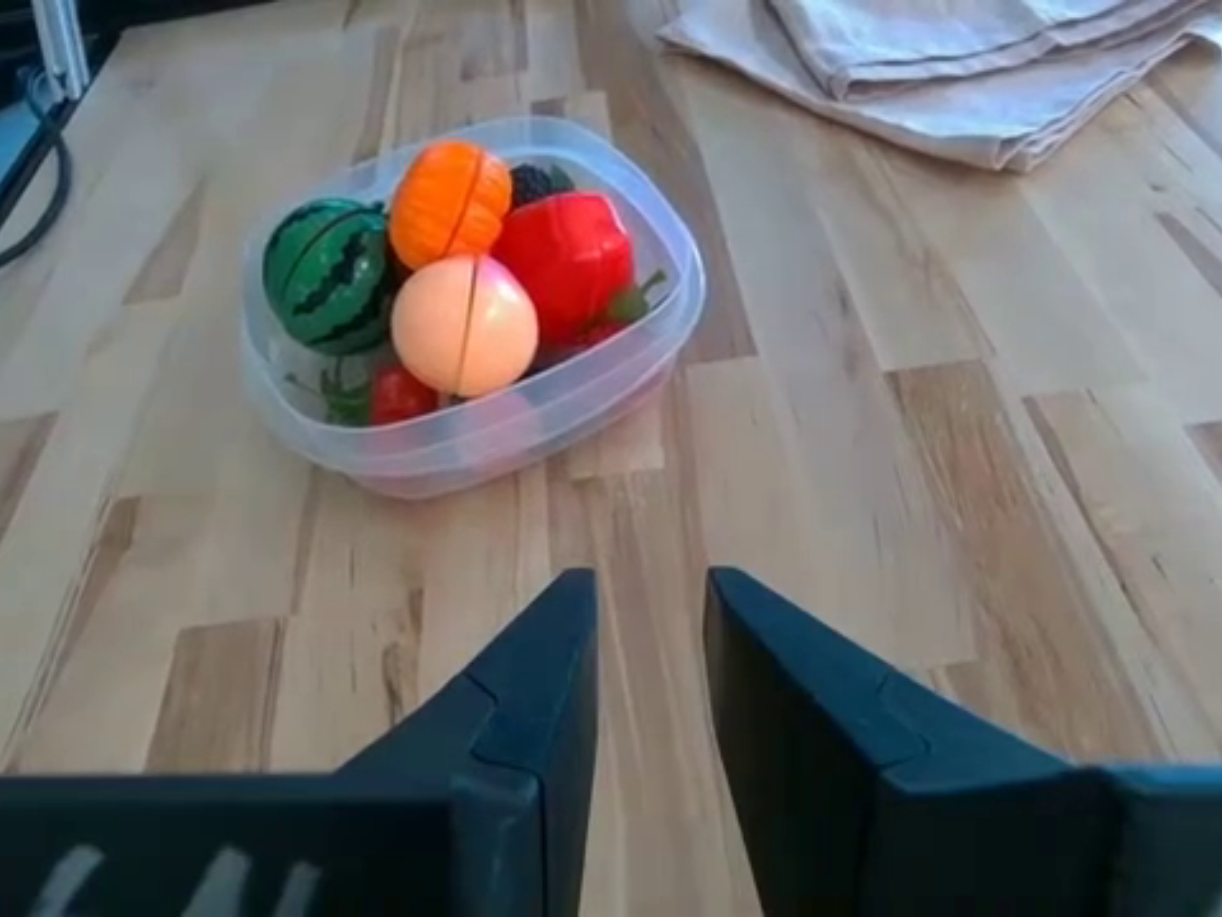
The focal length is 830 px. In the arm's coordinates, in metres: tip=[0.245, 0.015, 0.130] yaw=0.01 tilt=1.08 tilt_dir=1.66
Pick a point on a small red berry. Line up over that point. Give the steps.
Small red berry: at (403, 396)
Going straight down, the gripper lands at: (705, 876)
Gap right in the image ≈ -0.091 m
Gap up in the image ≈ 0.153 m
Image right, in the arm's axes = (cos(yaw), sin(yaw)) = (cos(0.01), sin(0.01)) = (1.000, 0.010)
Image up, in the arm's axes = (-sin(yaw), cos(yaw)) = (-0.010, 1.000)
Move = gap right * image right + gap up * image up = -0.091 * (1.000, 0.010) + 0.153 * (-0.010, 1.000) = (-0.093, 0.152) m
Target = tip + move = (0.245, 0.015) + (-0.093, 0.152) = (0.152, 0.167) m
Length of the move = sqrt((-0.093)^2 + 0.152^2) = 0.178 m
Lined up before moving (within 0.02 m)? 0.178 >= 0.02, so no
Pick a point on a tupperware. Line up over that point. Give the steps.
Tupperware: at (467, 457)
Going straight down, the gripper lands at: (705, 876)
Gap right in the image ≈ -0.063 m
Gap up in the image ≈ 0.117 m
Image right, in the arm's axes = (cos(yaw), sin(yaw)) = (cos(0.01), sin(0.01)) = (1.000, 0.010)
Image up, in the arm's axes = (-sin(yaw), cos(yaw)) = (-0.010, 1.000)
Move = gap right * image right + gap up * image up = -0.063 * (1.000, 0.010) + 0.117 * (-0.010, 1.000) = (-0.064, 0.116) m
Target = tip + move = (0.245, 0.015) + (-0.064, 0.116) = (0.181, 0.131) m
Length of the move = sqrt((-0.064)^2 + 0.116^2) = 0.132 m
Lined up before moving (within 0.02 m)? 0.132 >= 0.02, so no
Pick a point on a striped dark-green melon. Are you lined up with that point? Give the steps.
Striped dark-green melon: at (327, 268)
Going straight down, the gripper lands at: (705, 876)
Gap right in the image ≈ -0.116 m
Gap up in the image ≈ 0.191 m
Image right, in the arm's axes = (cos(yaw), sin(yaw)) = (cos(0.01), sin(0.01)) = (1.000, 0.010)
Image up, in the arm's axes = (-sin(yaw), cos(yaw)) = (-0.010, 1.000)
Move = gap right * image right + gap up * image up = -0.116 * (1.000, 0.010) + 0.191 * (-0.010, 1.000) = (-0.118, 0.190) m
Target = tip + move = (0.245, 0.015) + (-0.118, 0.190) = (0.127, 0.205) m
Length of the move = sqrt((-0.118)^2 + 0.190^2) = 0.224 m
Lined up (within 0.02 m)? 0.224 >= 0.02, so no
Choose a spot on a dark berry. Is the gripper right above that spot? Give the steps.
Dark berry: at (538, 187)
Going straight down, the gripper lands at: (705, 876)
Gap right in the image ≈ -0.040 m
Gap up in the image ≈ 0.228 m
Image right, in the arm's axes = (cos(yaw), sin(yaw)) = (cos(0.01), sin(0.01)) = (1.000, 0.010)
Image up, in the arm's axes = (-sin(yaw), cos(yaw)) = (-0.010, 1.000)
Move = gap right * image right + gap up * image up = -0.040 * (1.000, 0.010) + 0.228 * (-0.010, 1.000) = (-0.042, 0.228) m
Target = tip + move = (0.245, 0.015) + (-0.042, 0.228) = (0.203, 0.243) m
Length of the move = sqrt((-0.042)^2 + 0.228^2) = 0.232 m
Lined up (within 0.02 m)? 0.232 >= 0.02, so no
